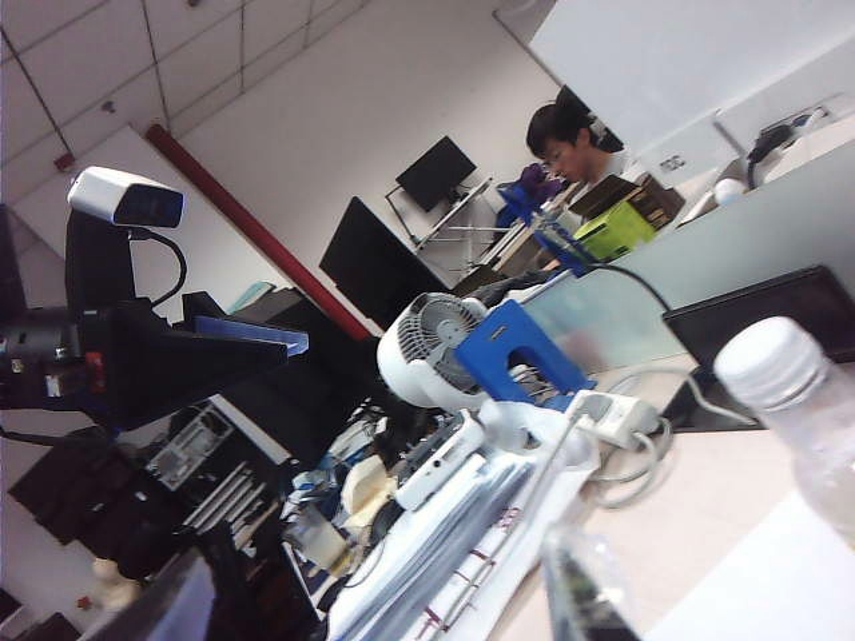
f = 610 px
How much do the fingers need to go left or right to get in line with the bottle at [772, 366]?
right: 0.151 m
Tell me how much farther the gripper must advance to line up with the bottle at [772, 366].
0.154 m
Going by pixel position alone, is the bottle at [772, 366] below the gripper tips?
no
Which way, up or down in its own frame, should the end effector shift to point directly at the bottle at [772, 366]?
down
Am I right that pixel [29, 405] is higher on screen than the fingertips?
yes
